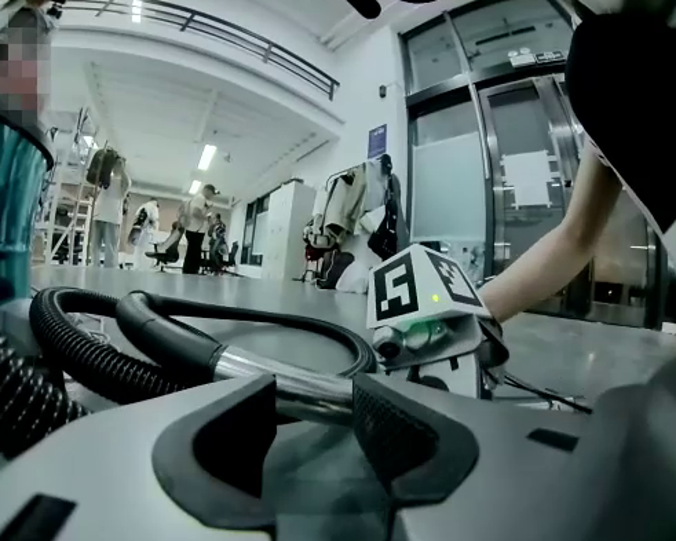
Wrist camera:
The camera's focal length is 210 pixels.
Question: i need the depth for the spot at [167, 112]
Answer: Depth: 2.140 m.

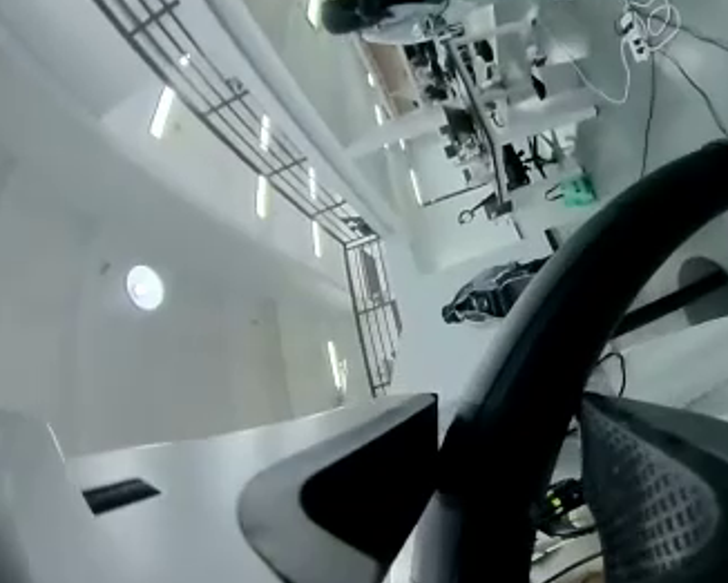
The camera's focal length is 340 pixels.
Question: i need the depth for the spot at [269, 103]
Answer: Depth: 3.603 m.

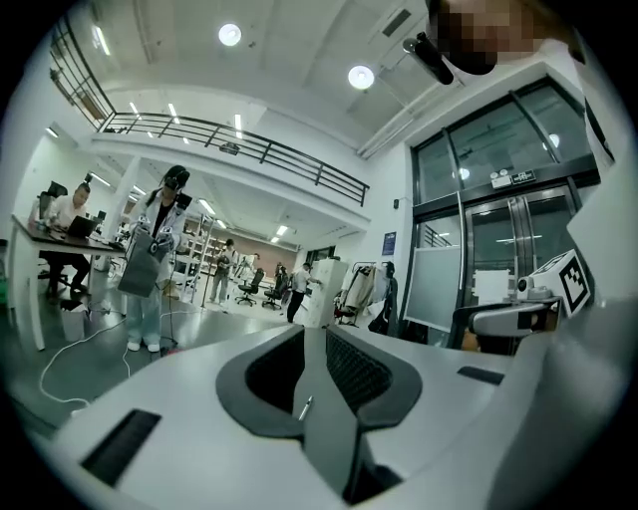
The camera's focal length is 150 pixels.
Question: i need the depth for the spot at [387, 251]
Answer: Depth: 2.712 m.

